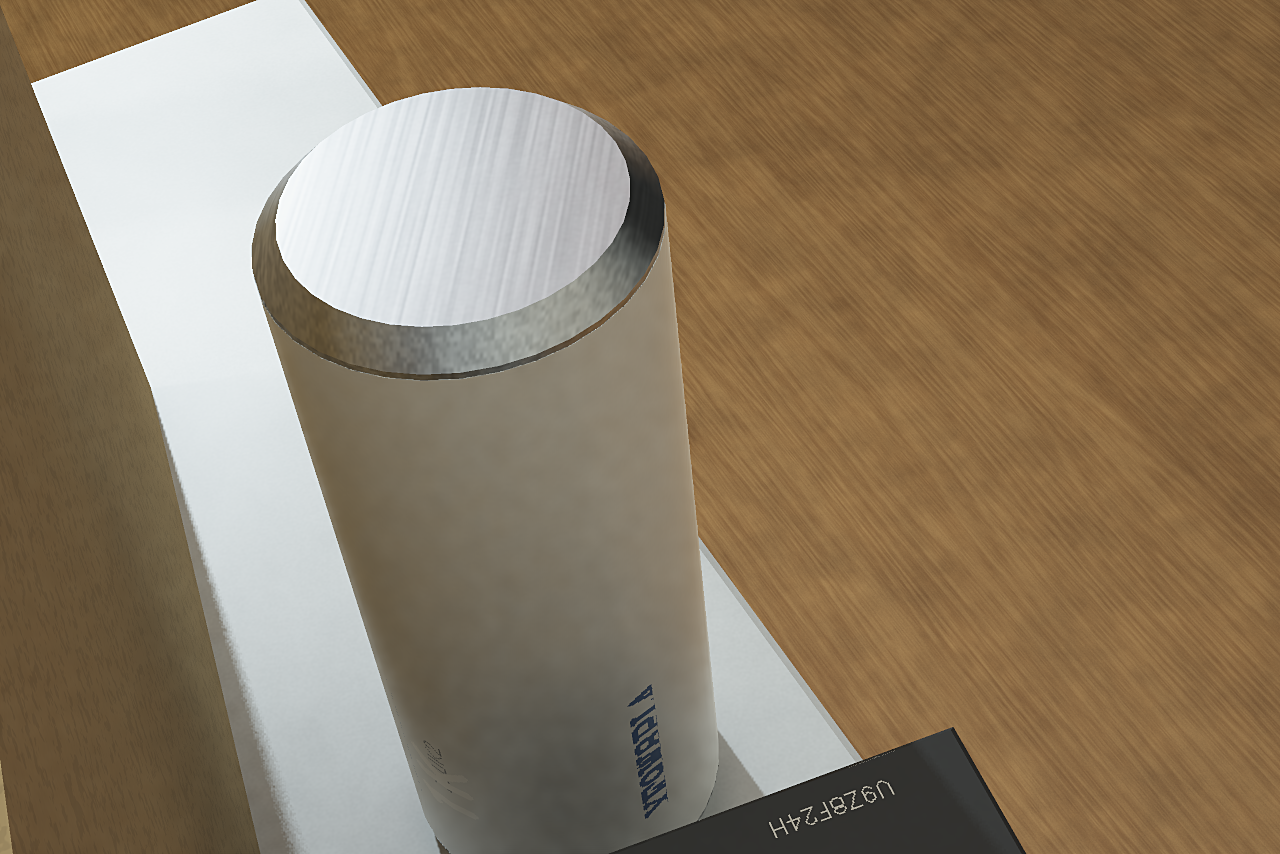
Looking at the spot at pixel (x=721, y=733) and the can located at (x=505, y=459), the camera sits closer to the can located at (x=505, y=459).
From the camera, the spot at pixel (x=1039, y=332) is more distant than the spot at pixel (x=300, y=475) by 114.6 centimeters.
The depth of the spot at pixel (x=378, y=515) is 25.7 centimeters.
The camera is separated from the spot at pixel (x=351, y=512) by 26.2 centimeters.
From the lens, the spot at pixel (x=582, y=522) is about 25.8 centimeters away.
The camera depth at the spot at pixel (x=538, y=265) is 23.7 centimeters.
The can located at (x=505, y=459) lies at a distance from the spot at pixel (x=378, y=515) of about 2.3 centimeters.
